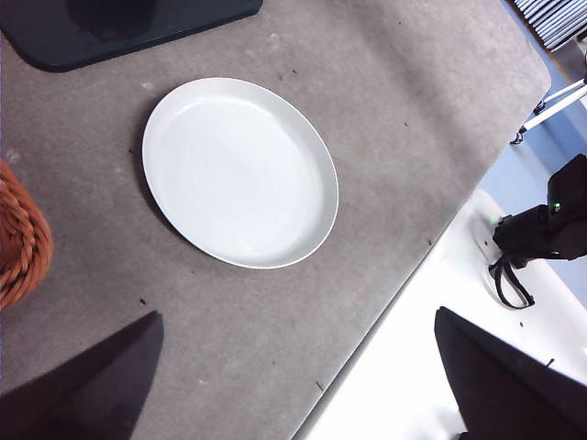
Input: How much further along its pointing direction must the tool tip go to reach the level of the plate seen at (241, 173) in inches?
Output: 10.6 inches
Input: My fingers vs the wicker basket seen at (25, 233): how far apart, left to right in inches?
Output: left 5.9 inches
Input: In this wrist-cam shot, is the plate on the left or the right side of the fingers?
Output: left
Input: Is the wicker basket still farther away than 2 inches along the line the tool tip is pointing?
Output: yes
